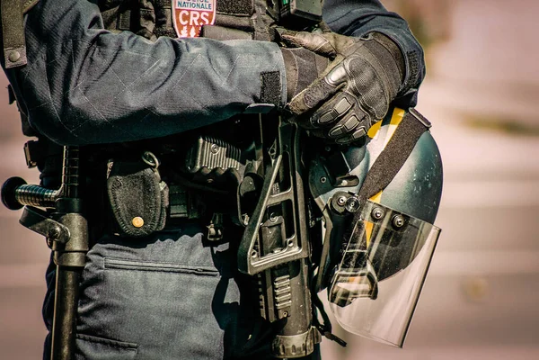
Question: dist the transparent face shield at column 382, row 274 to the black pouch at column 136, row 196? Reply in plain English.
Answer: From the transparent face shield at column 382, row 274 to the black pouch at column 136, row 196 it is 41.8 cm.

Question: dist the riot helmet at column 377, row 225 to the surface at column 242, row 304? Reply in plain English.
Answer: From the riot helmet at column 377, row 225 to the surface at column 242, row 304 it is 24.9 cm.

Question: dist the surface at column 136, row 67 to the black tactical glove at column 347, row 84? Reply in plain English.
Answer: From the surface at column 136, row 67 to the black tactical glove at column 347, row 84 it is 30.9 cm.

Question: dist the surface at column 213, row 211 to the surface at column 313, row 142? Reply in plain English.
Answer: From the surface at column 213, row 211 to the surface at column 313, row 142 it is 19.3 cm.

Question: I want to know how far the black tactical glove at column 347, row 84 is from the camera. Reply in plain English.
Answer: The z-distance from the camera to the black tactical glove at column 347, row 84 is 152.7 cm.

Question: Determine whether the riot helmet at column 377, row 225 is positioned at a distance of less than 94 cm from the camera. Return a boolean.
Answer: false

